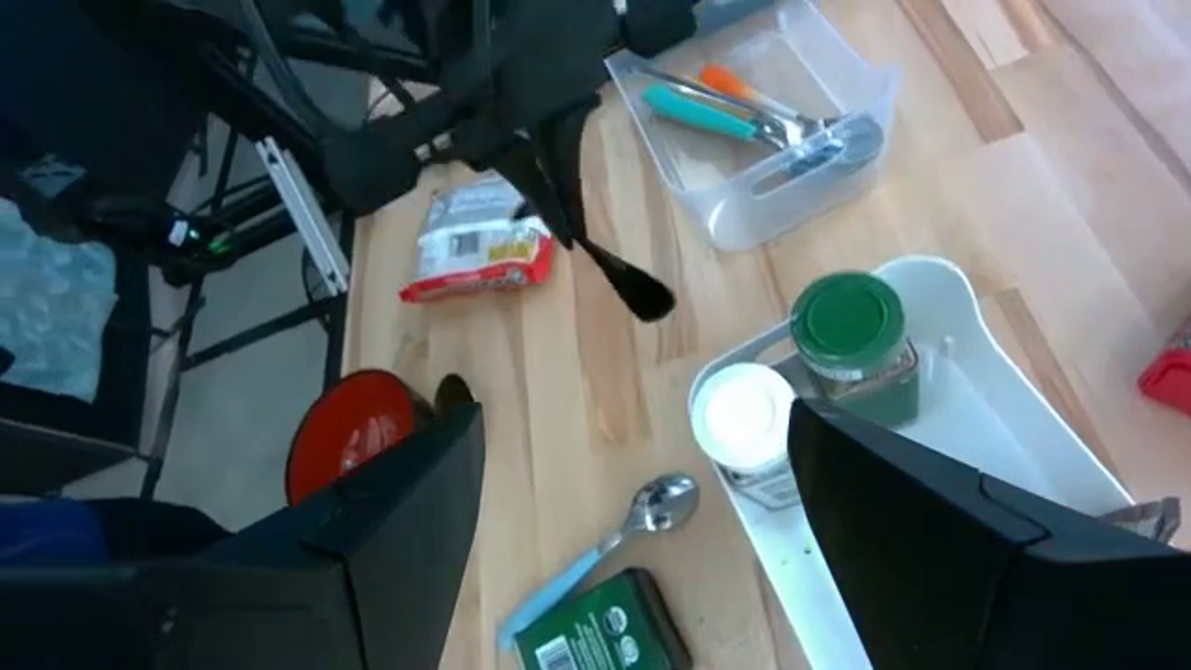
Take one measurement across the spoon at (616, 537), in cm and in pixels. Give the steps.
Physical size ≈ 13.9 cm
Edge pixels: (514, 611), (694, 482)
Size in the image = sqrt((694 - 514)^2 + (611 - 482)^2) = 221 px
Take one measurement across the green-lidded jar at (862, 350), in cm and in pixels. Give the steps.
Physical size ≈ 3.7 cm
Edge pixels: (811, 368), (904, 337)
Size in the image = sqrt((904 - 811)^2 + (368 - 337)^2) = 98 px
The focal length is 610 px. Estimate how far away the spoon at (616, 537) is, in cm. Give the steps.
Depth = focal length * physical size / size in the image = 610 * 13.9 / 221 = 38.4 cm
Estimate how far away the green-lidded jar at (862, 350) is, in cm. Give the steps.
Depth = focal length * physical size / size in the image = 610 * 3.7 / 98 = 23.0 cm
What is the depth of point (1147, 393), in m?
0.277
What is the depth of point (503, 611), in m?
0.378
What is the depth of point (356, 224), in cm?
61.6
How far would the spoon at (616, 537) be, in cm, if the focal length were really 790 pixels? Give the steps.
Depth = focal length * physical size / size in the image = 790 * 13.9 / 221 = 49.7 cm
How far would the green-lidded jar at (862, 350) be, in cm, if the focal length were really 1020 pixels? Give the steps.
Depth = focal length * physical size / size in the image = 1020 * 3.7 / 98 = 38.5 cm
